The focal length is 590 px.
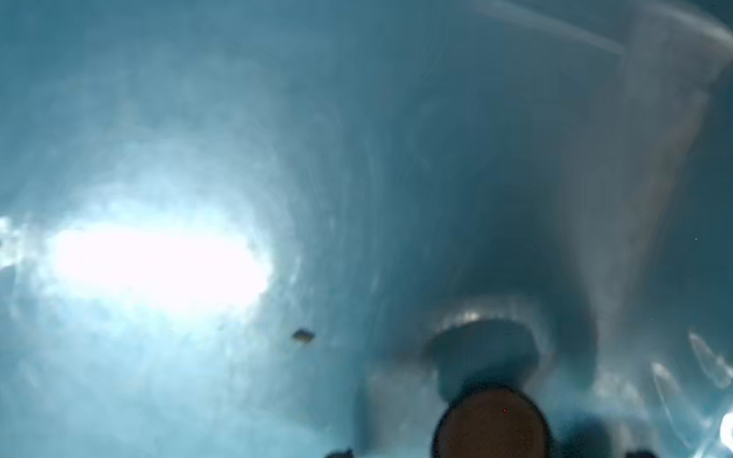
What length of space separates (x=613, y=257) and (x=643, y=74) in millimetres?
28

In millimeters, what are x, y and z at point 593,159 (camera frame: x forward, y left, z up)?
(80, -33, 9)

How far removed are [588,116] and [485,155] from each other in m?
0.016

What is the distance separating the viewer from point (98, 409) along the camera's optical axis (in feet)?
0.345

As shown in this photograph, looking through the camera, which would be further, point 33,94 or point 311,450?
point 311,450

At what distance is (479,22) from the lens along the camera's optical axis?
0.237 ft

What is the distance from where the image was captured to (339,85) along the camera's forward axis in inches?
3.07

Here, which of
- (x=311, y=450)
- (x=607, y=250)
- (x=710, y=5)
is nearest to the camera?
(x=710, y=5)

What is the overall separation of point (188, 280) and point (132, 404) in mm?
23

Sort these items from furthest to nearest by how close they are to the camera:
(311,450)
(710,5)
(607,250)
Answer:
(311,450)
(607,250)
(710,5)

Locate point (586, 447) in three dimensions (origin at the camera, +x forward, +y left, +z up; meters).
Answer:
(0.106, -0.040, -0.037)

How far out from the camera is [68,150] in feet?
0.279

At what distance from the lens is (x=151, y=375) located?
102 millimetres

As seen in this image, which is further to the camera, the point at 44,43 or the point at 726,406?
the point at 726,406

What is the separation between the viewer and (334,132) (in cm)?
8.1

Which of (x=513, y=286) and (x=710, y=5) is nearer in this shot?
(x=710, y=5)

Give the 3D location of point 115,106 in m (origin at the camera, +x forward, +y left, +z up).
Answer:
(0.082, 0.031, 0.015)

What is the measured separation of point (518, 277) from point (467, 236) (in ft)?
0.036

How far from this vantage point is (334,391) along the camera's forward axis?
0.335 ft

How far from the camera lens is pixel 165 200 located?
0.288ft

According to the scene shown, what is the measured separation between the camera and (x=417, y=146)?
0.267 ft
